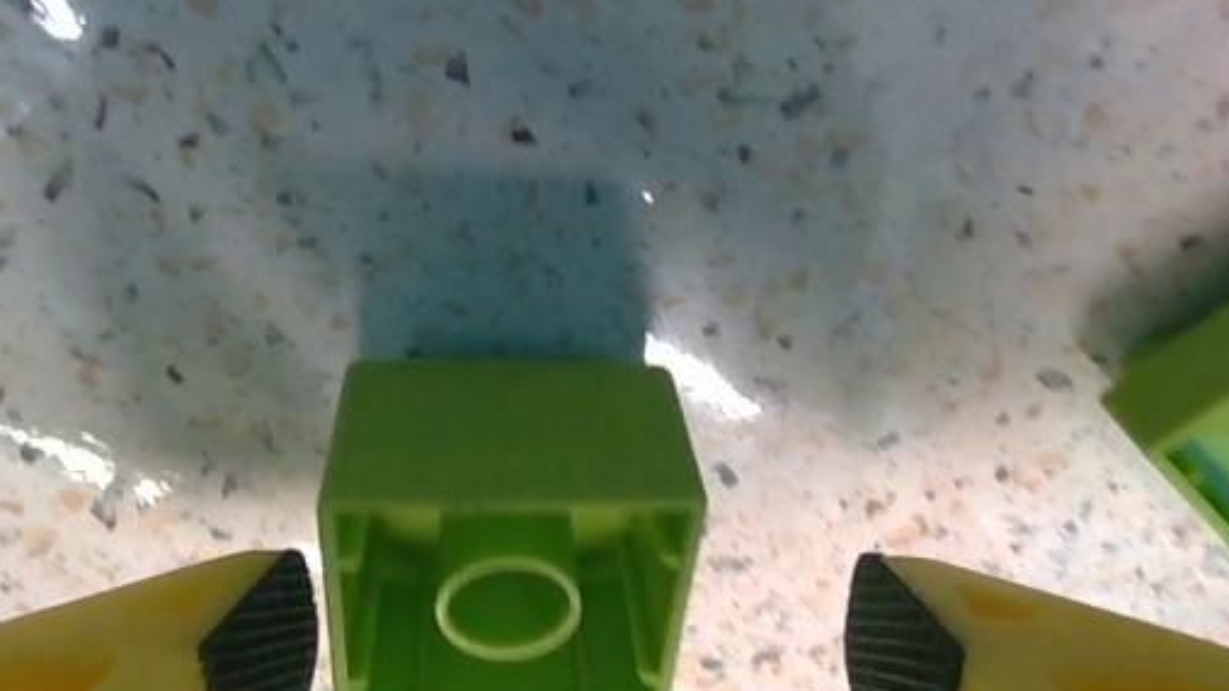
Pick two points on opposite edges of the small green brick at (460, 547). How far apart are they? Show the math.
Real size ~ 3.2 cm
Opposite edges: (323, 547), (694, 547)
Size in the image = 694 - 323 = 371 px
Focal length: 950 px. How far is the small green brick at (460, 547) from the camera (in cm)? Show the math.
Depth = focal length * real size / size in the image = 950 * 3.2 / 371 = 8.2 cm
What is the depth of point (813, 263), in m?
0.10
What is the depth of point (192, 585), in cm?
8.0
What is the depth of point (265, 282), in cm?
9.1
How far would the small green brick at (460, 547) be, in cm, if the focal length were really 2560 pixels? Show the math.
Depth = focal length * real size / size in the image = 2560 * 3.2 / 371 = 22.1 cm
